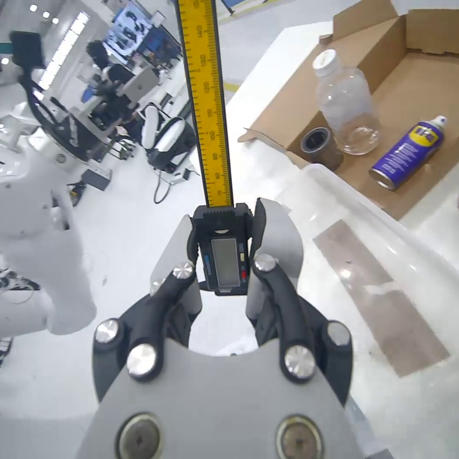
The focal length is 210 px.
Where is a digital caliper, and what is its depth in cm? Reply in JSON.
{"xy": [202, 108], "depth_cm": 9.9}
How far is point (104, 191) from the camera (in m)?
4.945
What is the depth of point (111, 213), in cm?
386.1
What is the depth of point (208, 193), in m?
0.120
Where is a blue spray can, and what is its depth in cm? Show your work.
Position in the image: (407, 151)
Endpoints: (400, 139), (424, 163)
Size in the image = sqrt((424 - 400)**2 + (163 - 139)**2) = 34 px
True size ~ 4.6 cm
Distance from the camera = focal length * true size / size in the image = 210 * 4.6 / 34 = 28.4 cm
